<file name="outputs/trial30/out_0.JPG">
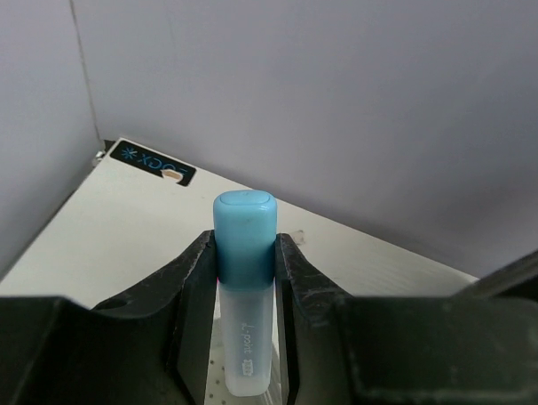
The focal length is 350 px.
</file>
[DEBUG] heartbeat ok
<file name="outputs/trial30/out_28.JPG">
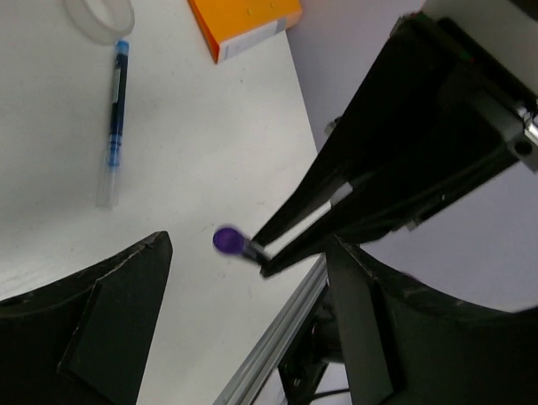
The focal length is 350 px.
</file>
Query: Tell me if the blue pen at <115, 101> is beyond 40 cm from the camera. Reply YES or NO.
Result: NO
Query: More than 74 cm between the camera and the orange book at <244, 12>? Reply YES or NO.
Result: NO
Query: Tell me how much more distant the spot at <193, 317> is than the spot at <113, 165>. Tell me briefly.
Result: Something like 5.9 cm.
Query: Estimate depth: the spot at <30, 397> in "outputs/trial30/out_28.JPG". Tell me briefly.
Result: Depth: 6.6 cm.
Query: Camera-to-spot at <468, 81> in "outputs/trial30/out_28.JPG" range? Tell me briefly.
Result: Depth: 12.9 cm.
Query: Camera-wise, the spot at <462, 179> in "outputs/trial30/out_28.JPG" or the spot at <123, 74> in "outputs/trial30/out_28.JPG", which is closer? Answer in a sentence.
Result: I'd say the spot at <462, 179> in "outputs/trial30/out_28.JPG".
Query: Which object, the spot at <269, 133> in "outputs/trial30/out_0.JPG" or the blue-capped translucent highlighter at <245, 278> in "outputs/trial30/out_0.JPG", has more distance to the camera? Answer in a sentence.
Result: The spot at <269, 133> in "outputs/trial30/out_0.JPG" is farther.
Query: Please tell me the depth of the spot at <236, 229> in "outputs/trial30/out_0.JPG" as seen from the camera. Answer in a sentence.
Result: The spot at <236, 229> in "outputs/trial30/out_0.JPG" sits about 12.6 cm away.
